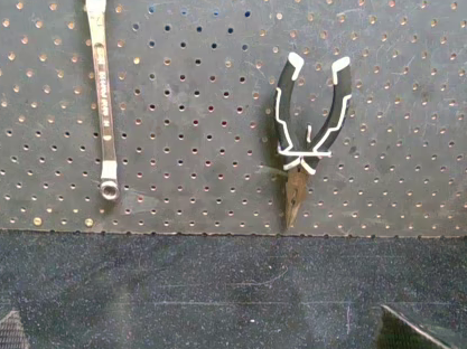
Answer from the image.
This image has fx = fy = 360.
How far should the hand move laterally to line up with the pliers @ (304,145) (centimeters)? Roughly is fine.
right: 9 cm
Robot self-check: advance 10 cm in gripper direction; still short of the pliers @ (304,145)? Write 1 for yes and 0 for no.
1
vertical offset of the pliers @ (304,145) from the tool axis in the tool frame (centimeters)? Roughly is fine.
down: 3 cm
